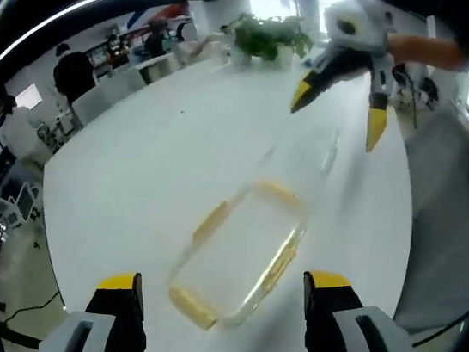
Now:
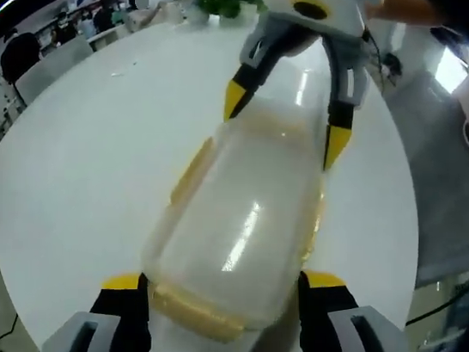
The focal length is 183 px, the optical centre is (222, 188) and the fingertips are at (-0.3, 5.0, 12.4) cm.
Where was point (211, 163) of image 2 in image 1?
[224, 218]
